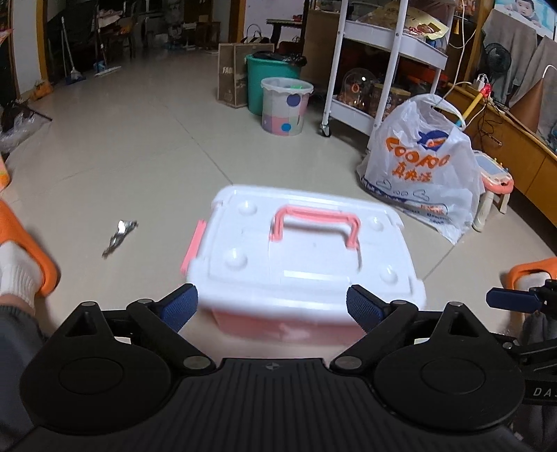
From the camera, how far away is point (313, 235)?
325mm

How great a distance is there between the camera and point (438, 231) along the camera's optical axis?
60.9 cm

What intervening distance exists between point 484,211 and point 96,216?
109.1 cm

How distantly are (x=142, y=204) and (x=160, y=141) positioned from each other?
1.145ft

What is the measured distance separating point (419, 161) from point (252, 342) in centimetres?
54.9

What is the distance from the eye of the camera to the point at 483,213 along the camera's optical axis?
0.610 meters

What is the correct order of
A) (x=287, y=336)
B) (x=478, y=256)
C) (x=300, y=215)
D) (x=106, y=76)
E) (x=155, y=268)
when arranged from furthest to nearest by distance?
(x=106, y=76)
(x=478, y=256)
(x=155, y=268)
(x=287, y=336)
(x=300, y=215)

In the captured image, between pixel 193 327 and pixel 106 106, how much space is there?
4.538 feet

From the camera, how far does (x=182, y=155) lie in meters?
0.752

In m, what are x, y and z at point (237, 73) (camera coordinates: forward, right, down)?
(0.976, -0.151, -0.665)

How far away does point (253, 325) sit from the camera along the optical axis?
1.069 feet

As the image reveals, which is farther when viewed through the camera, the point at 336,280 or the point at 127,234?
the point at 127,234

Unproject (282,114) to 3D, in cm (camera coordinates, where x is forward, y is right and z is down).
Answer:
(84.2, 3.6, -38.8)

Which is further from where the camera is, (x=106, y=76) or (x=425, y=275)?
(x=106, y=76)

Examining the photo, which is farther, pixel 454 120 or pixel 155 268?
pixel 454 120

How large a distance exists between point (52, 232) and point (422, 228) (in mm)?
956

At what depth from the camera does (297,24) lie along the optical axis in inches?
53.37

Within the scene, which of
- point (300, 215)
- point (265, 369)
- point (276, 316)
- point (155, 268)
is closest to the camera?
point (265, 369)

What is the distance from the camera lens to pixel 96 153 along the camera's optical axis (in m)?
0.745

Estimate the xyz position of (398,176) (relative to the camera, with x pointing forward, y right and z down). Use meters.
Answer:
(0.605, 0.324, -0.131)

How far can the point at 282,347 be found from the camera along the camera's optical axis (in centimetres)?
37.3

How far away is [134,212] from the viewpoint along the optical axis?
553 millimetres

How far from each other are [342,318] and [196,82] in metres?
1.686
